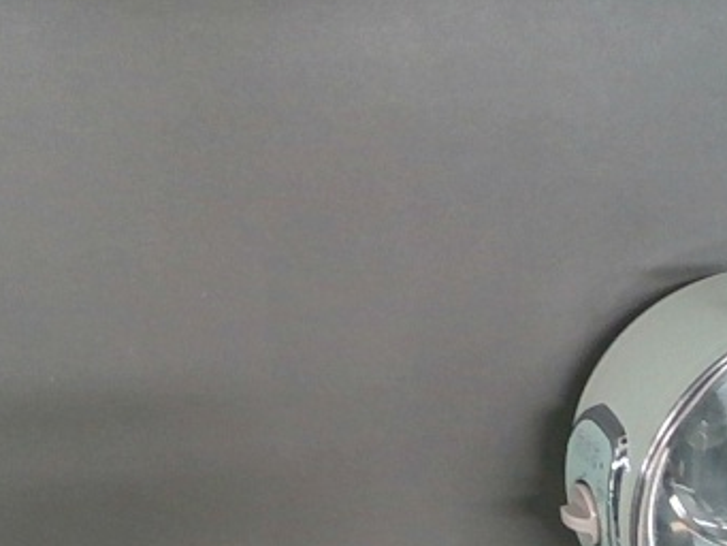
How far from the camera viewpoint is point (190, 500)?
1.885 ft

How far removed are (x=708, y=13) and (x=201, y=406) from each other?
0.42 meters

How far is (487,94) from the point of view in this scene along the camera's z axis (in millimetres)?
547

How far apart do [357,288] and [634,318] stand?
0.624ft

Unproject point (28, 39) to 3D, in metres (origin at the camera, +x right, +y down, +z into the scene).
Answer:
(-0.214, -0.149, 0.526)

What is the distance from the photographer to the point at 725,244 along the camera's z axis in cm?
57.1

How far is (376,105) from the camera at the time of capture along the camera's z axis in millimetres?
544

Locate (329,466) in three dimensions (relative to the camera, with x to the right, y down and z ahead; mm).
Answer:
(-24, 137, 577)

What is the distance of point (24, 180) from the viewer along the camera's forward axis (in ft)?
1.76

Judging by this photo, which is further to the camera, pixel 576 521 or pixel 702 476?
pixel 702 476

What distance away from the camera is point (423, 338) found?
1.862 ft

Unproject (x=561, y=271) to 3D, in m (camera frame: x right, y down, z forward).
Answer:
(0.132, 0.000, 0.567)

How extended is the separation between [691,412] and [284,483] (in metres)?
0.27

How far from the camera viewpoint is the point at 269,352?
56.3cm

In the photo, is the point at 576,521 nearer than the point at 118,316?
Yes

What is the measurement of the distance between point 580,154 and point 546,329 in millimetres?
118

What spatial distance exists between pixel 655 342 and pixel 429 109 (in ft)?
0.67

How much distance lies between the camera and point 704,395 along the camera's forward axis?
45.3 centimetres

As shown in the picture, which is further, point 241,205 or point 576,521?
point 241,205

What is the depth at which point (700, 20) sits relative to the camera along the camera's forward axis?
0.55m

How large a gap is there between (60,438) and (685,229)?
45.1 cm
